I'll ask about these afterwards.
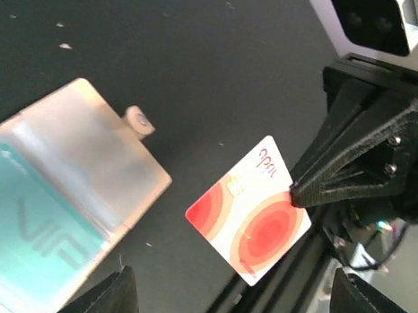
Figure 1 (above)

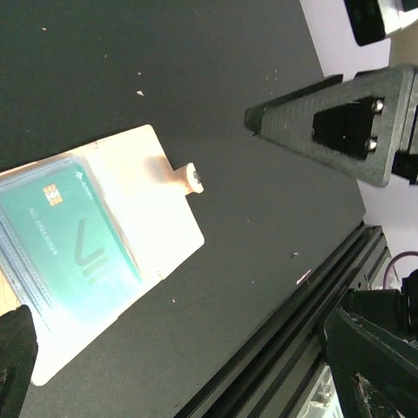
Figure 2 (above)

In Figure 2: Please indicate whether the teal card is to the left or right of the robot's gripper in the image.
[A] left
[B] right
A
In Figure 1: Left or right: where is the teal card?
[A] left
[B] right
A
